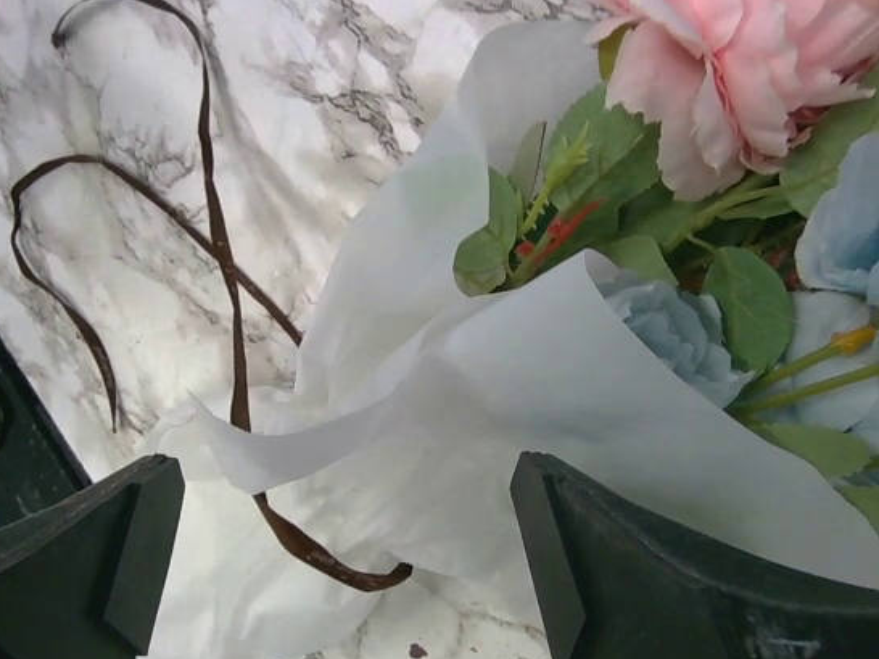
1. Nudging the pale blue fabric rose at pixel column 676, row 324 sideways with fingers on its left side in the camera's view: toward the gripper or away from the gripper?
away from the gripper
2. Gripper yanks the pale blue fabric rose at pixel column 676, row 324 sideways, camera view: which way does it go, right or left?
left
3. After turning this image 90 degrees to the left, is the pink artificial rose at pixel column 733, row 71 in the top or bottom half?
top
